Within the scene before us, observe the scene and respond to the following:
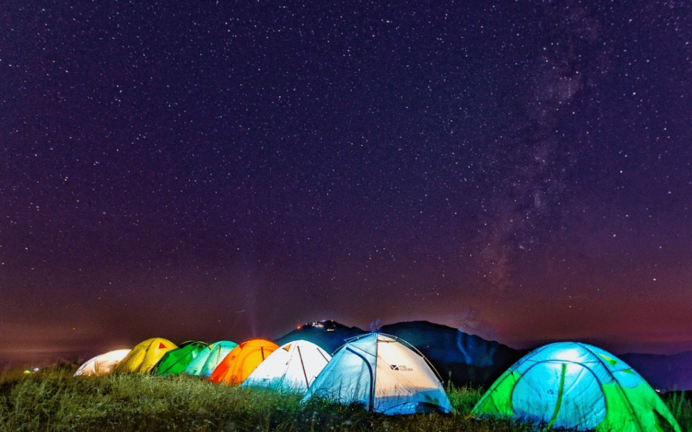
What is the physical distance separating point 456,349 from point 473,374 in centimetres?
3000

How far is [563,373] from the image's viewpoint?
8.24 m

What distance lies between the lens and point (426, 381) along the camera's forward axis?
9357 millimetres

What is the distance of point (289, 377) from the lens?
11.8m

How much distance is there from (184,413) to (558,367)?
22.7 feet

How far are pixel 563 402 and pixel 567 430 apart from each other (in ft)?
2.98

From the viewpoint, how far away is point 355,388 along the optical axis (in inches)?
353

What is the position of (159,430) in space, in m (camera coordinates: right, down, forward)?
(-2.30, 2.66, 5.28)

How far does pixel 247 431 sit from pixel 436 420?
2976 mm

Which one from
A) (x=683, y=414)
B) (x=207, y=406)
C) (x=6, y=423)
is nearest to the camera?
(x=6, y=423)

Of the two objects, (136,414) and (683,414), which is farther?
(683,414)

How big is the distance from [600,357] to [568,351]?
571 millimetres

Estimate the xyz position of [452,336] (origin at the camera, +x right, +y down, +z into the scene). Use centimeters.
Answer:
(1544, 1767, 6127)

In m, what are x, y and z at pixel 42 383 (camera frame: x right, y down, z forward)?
(-5.02, 2.81, 7.11)

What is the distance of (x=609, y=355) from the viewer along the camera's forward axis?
27.5ft

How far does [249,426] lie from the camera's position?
5.57 m

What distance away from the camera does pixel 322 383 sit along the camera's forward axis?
31.2 feet

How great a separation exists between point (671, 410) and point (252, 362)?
11158 mm

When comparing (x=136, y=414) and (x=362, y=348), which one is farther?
(x=362, y=348)

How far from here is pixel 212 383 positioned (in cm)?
1178

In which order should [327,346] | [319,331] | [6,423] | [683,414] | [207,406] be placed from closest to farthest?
1. [6,423]
2. [207,406]
3. [683,414]
4. [327,346]
5. [319,331]

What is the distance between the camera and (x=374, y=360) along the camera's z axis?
9295 millimetres

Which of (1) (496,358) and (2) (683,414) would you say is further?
(1) (496,358)
